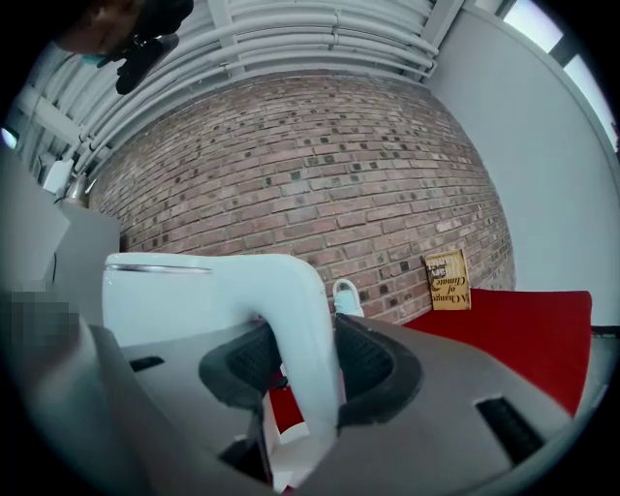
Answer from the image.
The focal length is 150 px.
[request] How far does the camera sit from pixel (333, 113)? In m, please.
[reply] approx. 0.638 meters
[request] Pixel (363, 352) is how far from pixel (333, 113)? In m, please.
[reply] approx. 0.981 meters
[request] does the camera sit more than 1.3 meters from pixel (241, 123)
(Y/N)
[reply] N
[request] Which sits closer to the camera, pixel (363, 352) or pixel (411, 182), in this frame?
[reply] pixel (363, 352)
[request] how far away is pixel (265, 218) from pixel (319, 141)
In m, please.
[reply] approx. 0.444 meters
